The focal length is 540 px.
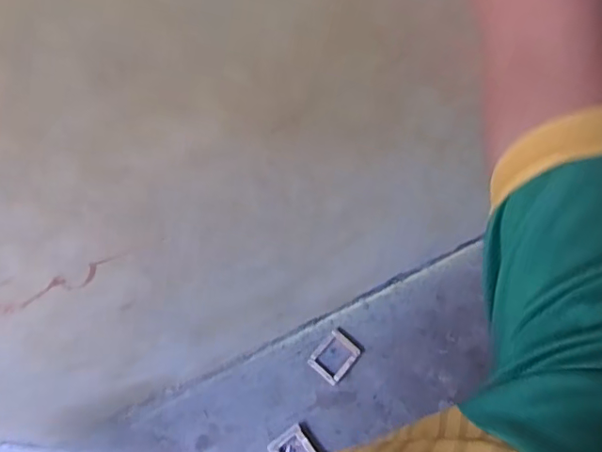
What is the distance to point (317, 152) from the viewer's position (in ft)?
2.465

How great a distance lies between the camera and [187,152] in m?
0.618

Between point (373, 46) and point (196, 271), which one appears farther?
point (196, 271)

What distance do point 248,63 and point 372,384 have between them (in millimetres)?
1239

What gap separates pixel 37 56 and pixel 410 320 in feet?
4.569

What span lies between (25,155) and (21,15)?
0.164 metres

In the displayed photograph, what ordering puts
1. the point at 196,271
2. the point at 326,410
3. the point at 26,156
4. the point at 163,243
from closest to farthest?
1. the point at 26,156
2. the point at 163,243
3. the point at 196,271
4. the point at 326,410

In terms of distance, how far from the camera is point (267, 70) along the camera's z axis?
1.893 ft

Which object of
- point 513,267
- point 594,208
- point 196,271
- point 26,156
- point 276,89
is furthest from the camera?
point 196,271

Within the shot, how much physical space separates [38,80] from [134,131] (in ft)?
0.402

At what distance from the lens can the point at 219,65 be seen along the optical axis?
53.7cm

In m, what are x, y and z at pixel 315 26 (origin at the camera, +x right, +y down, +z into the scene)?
(0.015, -0.204, 0.559)

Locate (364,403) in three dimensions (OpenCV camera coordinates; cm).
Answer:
(18.2, 51.0, 157.2)

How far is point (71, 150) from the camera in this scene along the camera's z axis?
1.755 ft

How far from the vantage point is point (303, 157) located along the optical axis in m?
0.751

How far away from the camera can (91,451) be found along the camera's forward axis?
145.4 centimetres

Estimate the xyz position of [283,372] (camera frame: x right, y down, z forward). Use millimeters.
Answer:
(-52, 427, 1585)

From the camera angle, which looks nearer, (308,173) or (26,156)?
(26,156)

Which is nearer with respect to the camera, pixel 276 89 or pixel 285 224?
pixel 276 89

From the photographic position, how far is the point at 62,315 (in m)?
0.813

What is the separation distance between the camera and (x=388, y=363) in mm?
1610

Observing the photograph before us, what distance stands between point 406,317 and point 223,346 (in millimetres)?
595

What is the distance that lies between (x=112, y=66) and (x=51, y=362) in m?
0.631
